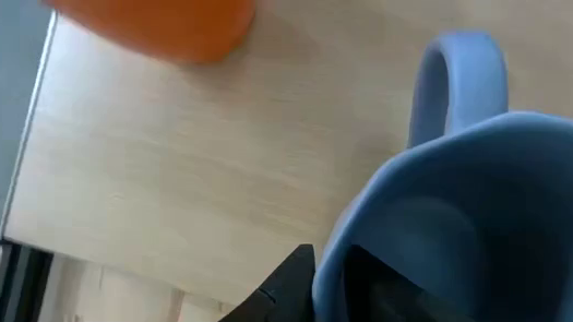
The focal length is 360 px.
Which side of the handle @ x=460, y=97 would you tap to send it toward the middle of the picture, left or right?
=> right
Would a line sliding down from the top of the photo reach the light blue mug @ x=499, y=213 before the handle @ x=460, y=97?
=> no
Scanning the photo bottom row first and moving up, which gets encountered earlier, the light blue mug @ x=499, y=213 or the handle @ x=460, y=97?
=> the light blue mug
Someone facing the camera is told to glance toward the handle @ x=460, y=97. With 12 o'clock straight ahead, should they glance nearer 3 o'clock or 9 o'clock?
=> 9 o'clock
